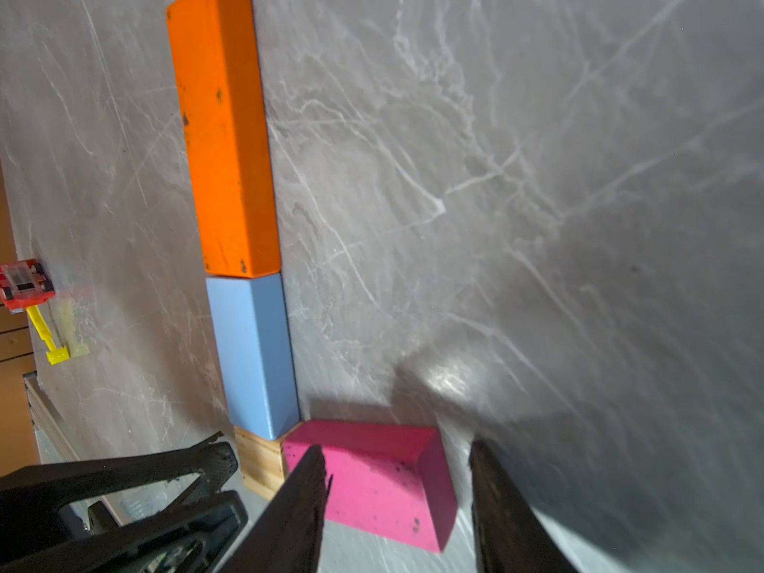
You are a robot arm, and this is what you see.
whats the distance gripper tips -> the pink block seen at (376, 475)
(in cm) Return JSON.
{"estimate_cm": 1.1}
